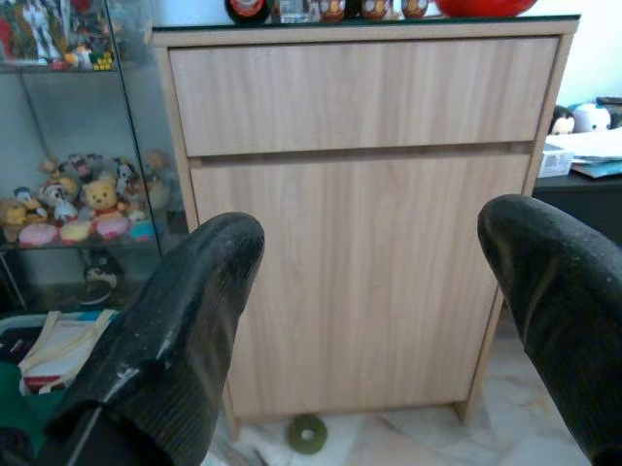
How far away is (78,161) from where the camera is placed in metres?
1.09

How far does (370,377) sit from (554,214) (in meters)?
0.86

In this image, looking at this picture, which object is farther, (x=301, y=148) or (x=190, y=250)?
(x=301, y=148)

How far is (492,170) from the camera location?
65.3cm

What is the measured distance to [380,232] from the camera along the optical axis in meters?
0.70

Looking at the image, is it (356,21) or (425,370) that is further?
(425,370)

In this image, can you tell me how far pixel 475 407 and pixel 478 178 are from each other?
26.13 inches

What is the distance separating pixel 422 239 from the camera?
0.71 metres

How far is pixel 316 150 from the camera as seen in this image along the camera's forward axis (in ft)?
2.03

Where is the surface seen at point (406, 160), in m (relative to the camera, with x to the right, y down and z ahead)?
(0.150, -0.110, 0.633)

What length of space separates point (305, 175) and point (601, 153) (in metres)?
0.79

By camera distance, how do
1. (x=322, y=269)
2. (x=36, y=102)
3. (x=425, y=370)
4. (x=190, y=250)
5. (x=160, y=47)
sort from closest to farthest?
(x=190, y=250), (x=160, y=47), (x=322, y=269), (x=425, y=370), (x=36, y=102)

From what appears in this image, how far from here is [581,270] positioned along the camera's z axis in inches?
2.67

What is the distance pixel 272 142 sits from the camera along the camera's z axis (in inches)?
23.75

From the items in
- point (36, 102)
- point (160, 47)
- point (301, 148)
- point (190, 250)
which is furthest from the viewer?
point (36, 102)

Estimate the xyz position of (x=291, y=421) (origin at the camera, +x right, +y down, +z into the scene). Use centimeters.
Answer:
(-5.4, 47.7, 98.1)

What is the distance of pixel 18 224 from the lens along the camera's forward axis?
922 mm

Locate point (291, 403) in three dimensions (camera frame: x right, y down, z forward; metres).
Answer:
(-0.049, 0.396, 0.902)

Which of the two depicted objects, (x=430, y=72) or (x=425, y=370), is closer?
(x=430, y=72)

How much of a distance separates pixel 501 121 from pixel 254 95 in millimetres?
379

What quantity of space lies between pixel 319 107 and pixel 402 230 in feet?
0.86

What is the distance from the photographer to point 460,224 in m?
0.70

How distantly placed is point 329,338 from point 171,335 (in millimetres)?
784
